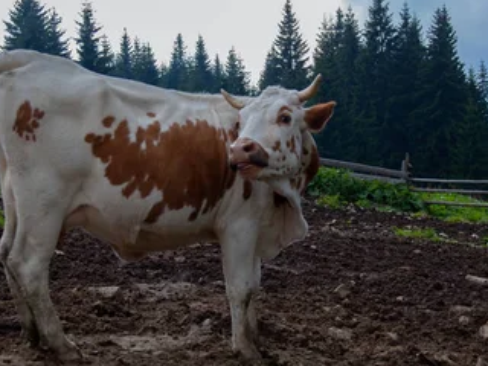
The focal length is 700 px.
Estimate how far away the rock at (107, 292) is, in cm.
603.5
